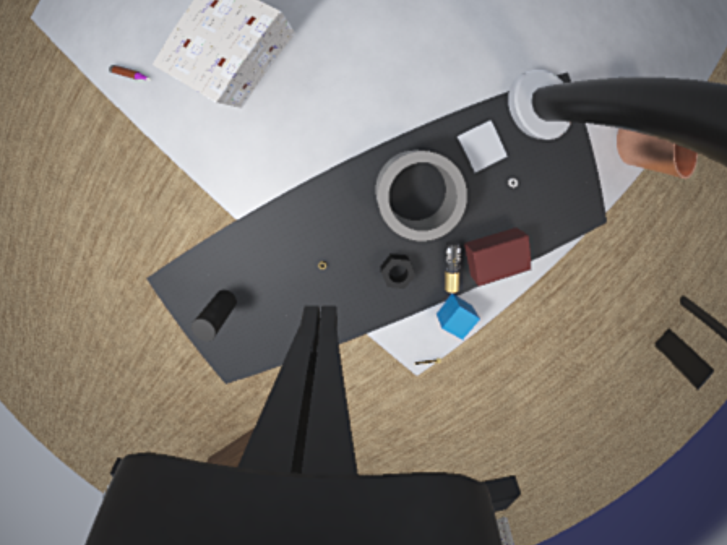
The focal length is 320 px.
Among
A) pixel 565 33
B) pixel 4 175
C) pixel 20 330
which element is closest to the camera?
pixel 565 33

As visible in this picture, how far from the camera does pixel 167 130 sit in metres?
0.337

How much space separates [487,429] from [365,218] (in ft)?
5.069

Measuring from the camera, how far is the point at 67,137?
844 mm

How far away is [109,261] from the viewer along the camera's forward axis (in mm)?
1076

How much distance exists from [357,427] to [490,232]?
1322 mm

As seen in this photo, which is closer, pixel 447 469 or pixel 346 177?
pixel 346 177

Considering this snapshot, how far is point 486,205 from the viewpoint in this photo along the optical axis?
1.259 feet

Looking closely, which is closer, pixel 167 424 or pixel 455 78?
pixel 455 78

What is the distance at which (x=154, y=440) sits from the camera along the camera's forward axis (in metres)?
1.571

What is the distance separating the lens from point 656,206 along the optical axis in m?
0.995

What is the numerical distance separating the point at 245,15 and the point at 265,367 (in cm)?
48.4

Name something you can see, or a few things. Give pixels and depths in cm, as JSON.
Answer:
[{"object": "nut", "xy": [398, 279], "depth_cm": 41.2}, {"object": "block", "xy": [499, 257], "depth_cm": 37.1}, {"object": "battery", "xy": [453, 266], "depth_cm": 39.7}, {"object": "tile", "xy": [482, 146], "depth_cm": 35.2}, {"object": "box", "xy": [224, 44], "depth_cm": 23.8}, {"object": "cylinder", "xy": [213, 315], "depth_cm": 36.8}]

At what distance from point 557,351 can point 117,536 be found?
1.595 metres

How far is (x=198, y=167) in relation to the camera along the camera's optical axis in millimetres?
360

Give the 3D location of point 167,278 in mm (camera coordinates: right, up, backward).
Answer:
(-294, -9, -420)

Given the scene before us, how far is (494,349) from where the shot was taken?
4.105 ft

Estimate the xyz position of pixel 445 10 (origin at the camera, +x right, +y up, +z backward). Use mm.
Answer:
(105, 314, -287)
